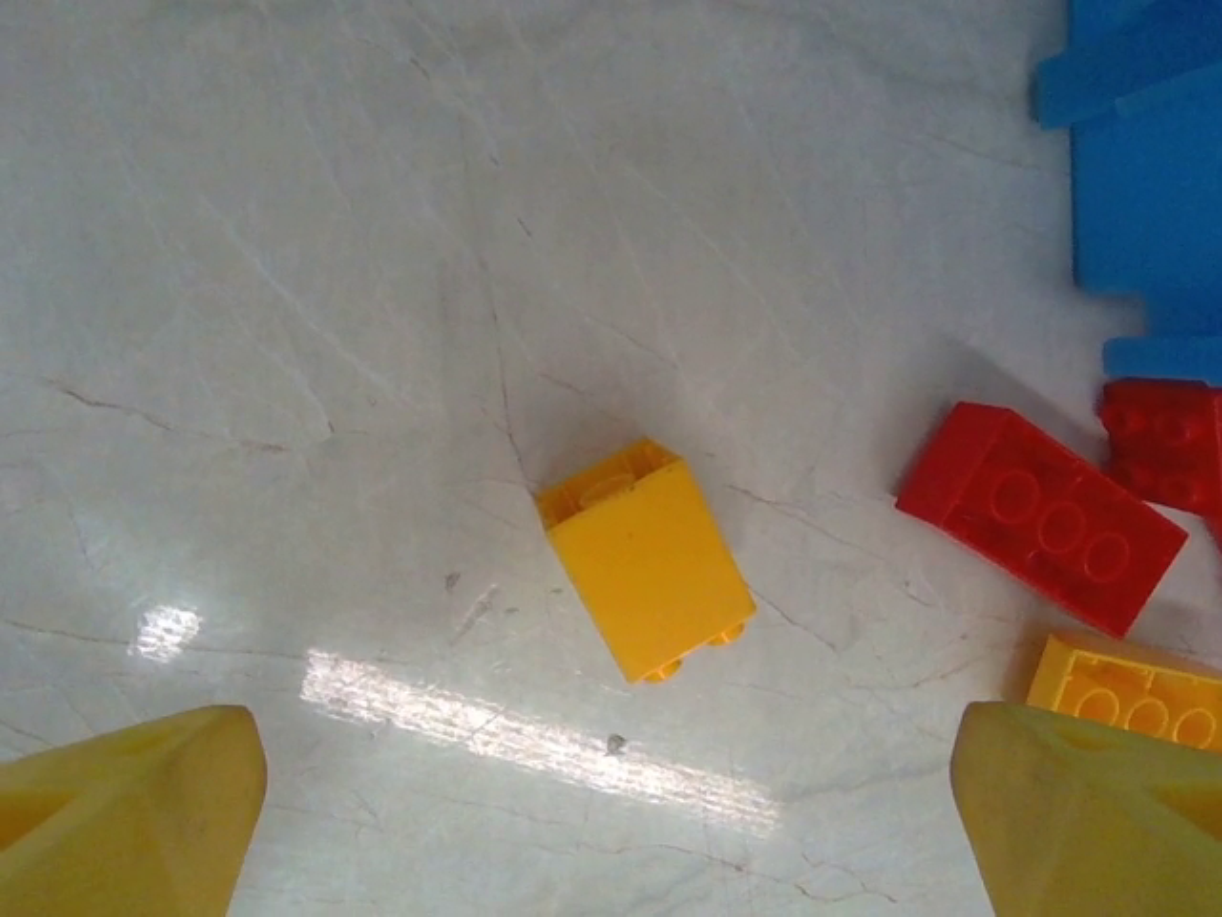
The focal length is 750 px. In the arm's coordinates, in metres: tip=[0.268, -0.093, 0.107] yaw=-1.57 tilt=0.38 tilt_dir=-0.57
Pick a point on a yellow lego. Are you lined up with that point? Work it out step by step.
Yellow lego: at (648, 558)
Going straight down, the gripper lands at: (525, 558)
Error right in the picture: about 0.021 m
Error up in the picture: about 0.007 m
Picture right, in the arm's axes = (cos(yaw), sin(yaw)) = (cos(-1.57), sin(-1.57)) = (0.001, -1.000)
Picture up, in the arm's axes = (-sin(yaw), cos(yaw)) = (1.000, 0.001)
Move = error right * picture right + error up * picture up = 0.021 * (0.001, -1.000) + 0.007 * (1.000, 0.001) = (0.007, -0.021) m
Goal = tip + move = (0.268, -0.093) + (0.007, -0.021) = (0.275, -0.114) m
Distance to move = sqrt(0.007^2 + (-0.021)^2) = 0.022 m
Lined up (within 0.02 m)? 0.022 >= 0.02, so no
